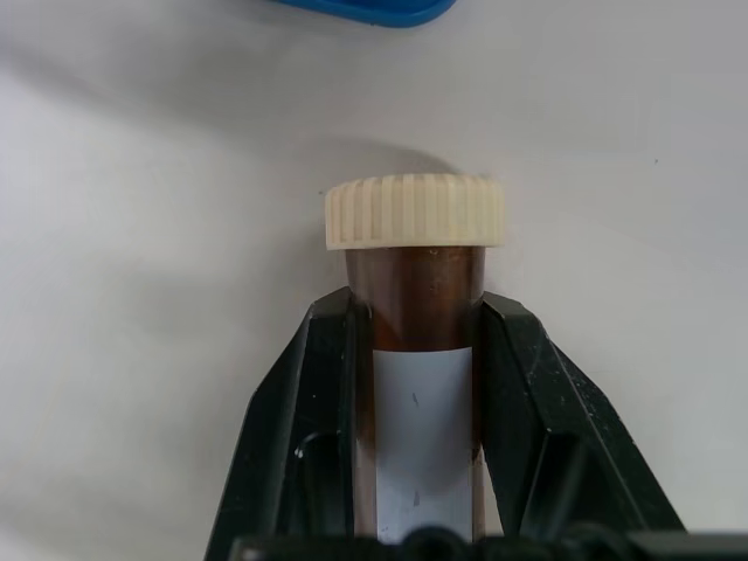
<question>Can you measure the loose tube to the cap?
[A] 3.1 centimeters
[B] 2.0 centimeters</question>
<answer>[B] 2.0 centimeters</answer>
<question>how big is the cap lengthwise
[A] 3.2 centimeters
[B] 6.2 centimeters</question>
<answer>[A] 3.2 centimeters</answer>
<question>How far should the jaws open to grab the cap?</question>
<answer>1.2 centimeters.</answer>
